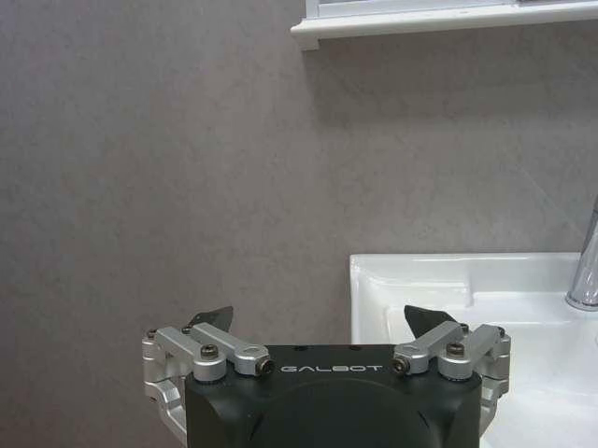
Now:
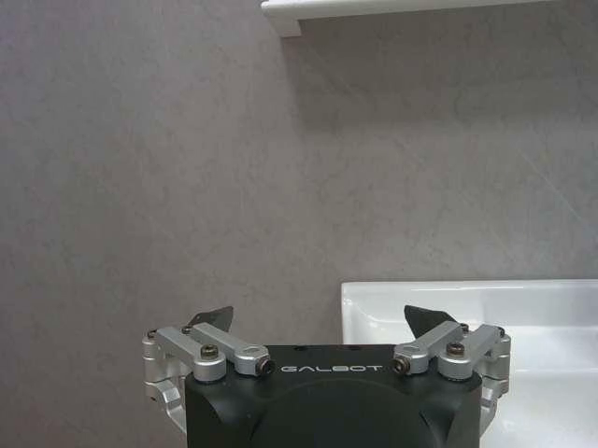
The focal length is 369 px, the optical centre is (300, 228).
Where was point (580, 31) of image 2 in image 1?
[546, 46]
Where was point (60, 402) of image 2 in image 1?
[107, 360]
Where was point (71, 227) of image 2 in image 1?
[123, 207]
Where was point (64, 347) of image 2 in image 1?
[112, 311]
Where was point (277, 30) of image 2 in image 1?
[300, 45]
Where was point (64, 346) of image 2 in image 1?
[112, 310]
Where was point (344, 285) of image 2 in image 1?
[352, 256]
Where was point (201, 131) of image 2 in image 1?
[235, 126]
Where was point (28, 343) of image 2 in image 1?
[82, 308]
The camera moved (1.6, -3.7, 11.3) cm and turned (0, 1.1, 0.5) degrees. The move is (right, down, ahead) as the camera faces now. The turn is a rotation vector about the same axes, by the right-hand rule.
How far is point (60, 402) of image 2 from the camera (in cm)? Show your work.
Match in image 1: (107, 360)
Lens distortion: small
With the camera's turn undone = (107, 360) rotated by (0, -1.1, -0.5) degrees = (99, 363)
Parallax in x = 99 - 60 = 39 px
Pixels from centre = 99 - 300 = -201 px
Depth = (focal length * move right - pixels from centre * move ahead) / parallax = (369 * 1.6 - (-201) * 11.3) / 39 = (590.4 - (-2271.3)) / 39 = 2861.7 / 39 = 73.4 cm
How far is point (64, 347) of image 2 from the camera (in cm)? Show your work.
Match in image 1: (112, 311)
Lens distortion: small
With the camera's turn undone = (112, 311) rotated by (0, -1.1, -0.5) degrees = (104, 314)
Parallax in x = 104 - 64 = 40 px
Pixels from centre = 104 - 300 = -196 px
Depth = (focal length * move right - pixels from centre * move ahead) / parallax = (369 * 1.6 - (-196) * 11.3) / 40 = (590.4 - (-2214.8)) / 40 = 2805.2 / 40 = 70.1 cm
